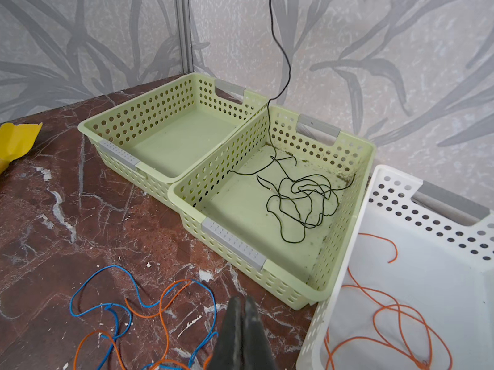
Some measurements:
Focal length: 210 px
Q: Hey, is the hand aimed at the green basket at x=218, y=199 to within about 4 centimeters?
A: No.
Q: what's the forward distance to the green basket at x=218, y=199 from the fingertips along the gripper's axis
A: Around 24.9 centimeters.
Q: Looking at the image, is the white basket at x=455, y=281 situated on the gripper's left or right?
A: Right.
